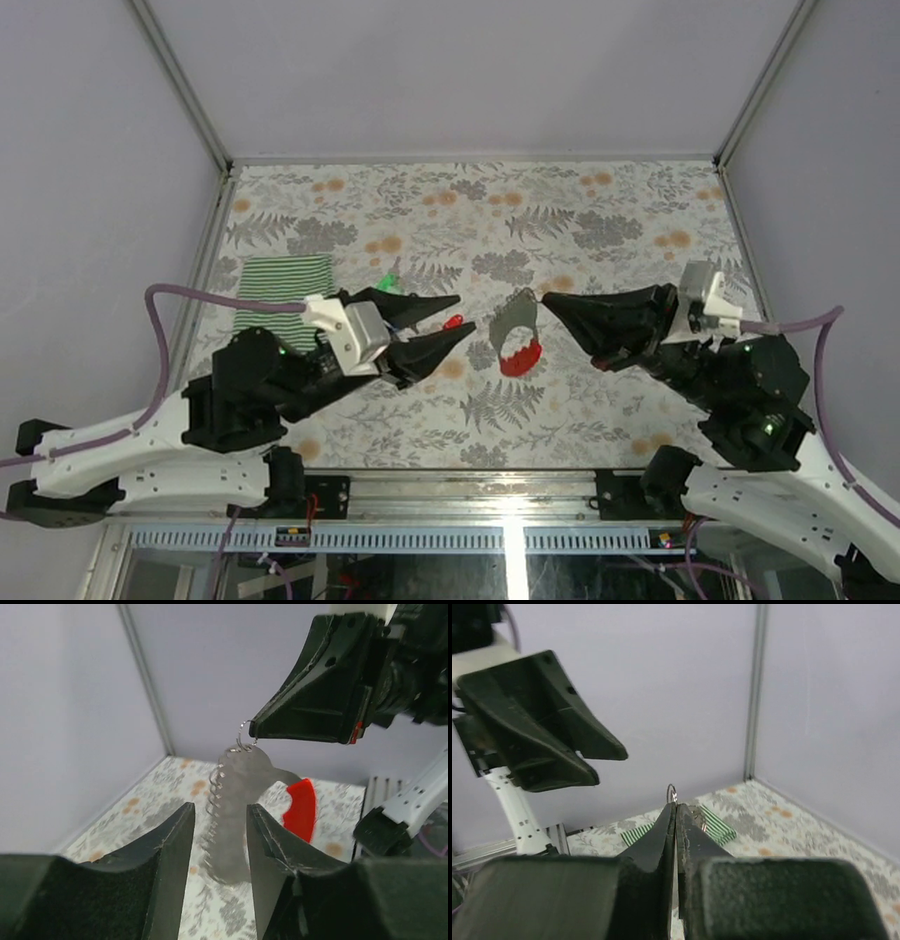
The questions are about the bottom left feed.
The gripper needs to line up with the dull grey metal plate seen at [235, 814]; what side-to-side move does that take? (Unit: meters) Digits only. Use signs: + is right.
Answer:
+0.012
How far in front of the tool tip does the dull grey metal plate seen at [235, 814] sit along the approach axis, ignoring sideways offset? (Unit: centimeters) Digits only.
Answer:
3.8
